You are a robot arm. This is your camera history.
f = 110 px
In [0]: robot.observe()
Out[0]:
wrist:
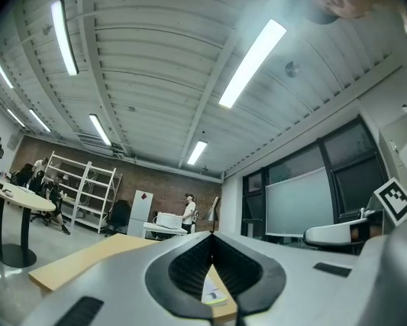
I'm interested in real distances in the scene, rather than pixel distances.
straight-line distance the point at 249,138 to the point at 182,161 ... 223cm
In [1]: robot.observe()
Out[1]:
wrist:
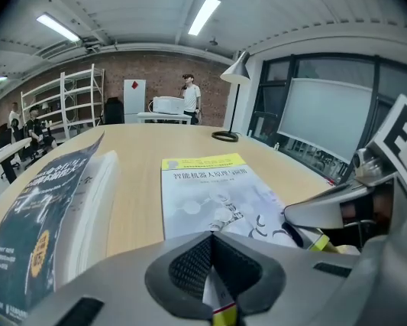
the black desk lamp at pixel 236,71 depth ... 45cm
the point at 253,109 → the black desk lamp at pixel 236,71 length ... 302cm
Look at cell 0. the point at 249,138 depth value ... 265cm
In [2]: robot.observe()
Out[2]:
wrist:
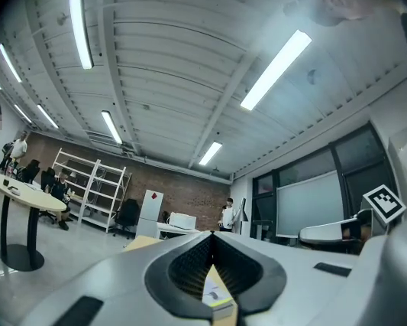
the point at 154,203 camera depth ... 316cm
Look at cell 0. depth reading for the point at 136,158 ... 387cm
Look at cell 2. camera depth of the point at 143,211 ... 296cm
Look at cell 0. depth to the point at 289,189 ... 217cm
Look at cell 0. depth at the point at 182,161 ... 386cm
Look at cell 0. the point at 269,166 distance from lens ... 304cm
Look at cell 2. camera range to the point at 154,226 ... 289cm
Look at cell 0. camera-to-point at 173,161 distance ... 433cm
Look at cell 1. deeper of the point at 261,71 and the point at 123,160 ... the point at 261,71
